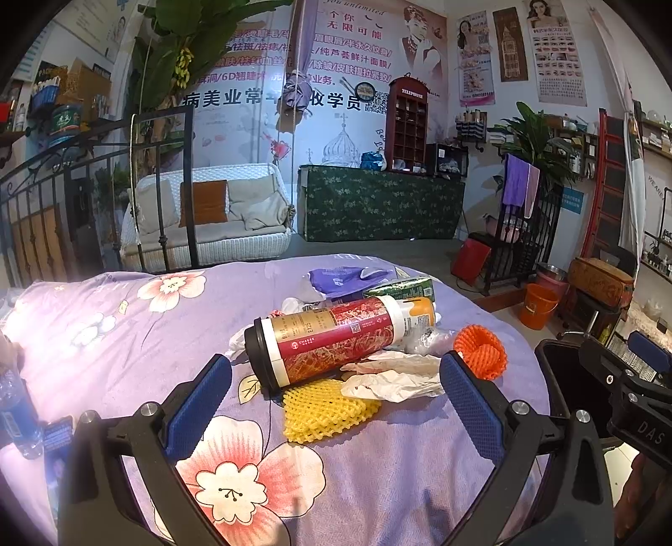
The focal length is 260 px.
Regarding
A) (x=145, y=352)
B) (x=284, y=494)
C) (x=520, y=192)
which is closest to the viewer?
(x=284, y=494)

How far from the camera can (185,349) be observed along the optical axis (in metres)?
0.31

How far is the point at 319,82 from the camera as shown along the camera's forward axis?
6.919 ft

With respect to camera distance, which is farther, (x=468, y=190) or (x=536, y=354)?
(x=468, y=190)

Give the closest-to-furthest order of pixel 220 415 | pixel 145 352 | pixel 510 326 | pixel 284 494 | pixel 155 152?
pixel 284 494 → pixel 220 415 → pixel 145 352 → pixel 510 326 → pixel 155 152

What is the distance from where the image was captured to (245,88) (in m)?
1.91

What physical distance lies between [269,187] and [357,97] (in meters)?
1.65

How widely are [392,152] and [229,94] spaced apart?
186.8 centimetres

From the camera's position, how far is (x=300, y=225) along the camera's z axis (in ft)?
8.46

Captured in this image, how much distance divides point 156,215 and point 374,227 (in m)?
1.98

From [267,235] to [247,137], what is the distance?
4.827ft

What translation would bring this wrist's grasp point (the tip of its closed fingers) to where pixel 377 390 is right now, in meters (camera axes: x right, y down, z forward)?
(0.036, 0.060, 0.081)

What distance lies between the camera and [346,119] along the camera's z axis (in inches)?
93.95

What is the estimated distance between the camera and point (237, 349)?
0.992ft

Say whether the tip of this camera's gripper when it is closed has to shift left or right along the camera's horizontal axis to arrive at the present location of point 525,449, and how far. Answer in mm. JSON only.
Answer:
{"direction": "right", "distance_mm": 51}

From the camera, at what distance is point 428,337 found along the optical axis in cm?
29.9

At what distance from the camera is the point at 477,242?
1.68 meters

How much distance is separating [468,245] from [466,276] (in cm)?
23.3

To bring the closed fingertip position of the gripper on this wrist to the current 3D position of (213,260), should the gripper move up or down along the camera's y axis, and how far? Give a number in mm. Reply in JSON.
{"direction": "up", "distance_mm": 160}

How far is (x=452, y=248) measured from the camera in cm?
256.0

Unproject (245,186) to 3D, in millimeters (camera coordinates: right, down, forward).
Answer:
(-668, -698, 1703)

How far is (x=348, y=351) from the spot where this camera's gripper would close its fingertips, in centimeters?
14.8

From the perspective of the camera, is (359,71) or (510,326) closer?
(510,326)

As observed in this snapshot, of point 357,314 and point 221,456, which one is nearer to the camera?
point 221,456

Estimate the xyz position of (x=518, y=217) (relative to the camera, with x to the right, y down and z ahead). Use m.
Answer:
(1.259, -0.449, 1.423)

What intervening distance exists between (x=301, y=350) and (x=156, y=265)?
138.4 cm

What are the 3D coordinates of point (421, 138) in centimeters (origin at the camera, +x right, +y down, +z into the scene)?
(100.5, -171.2, 262.2)
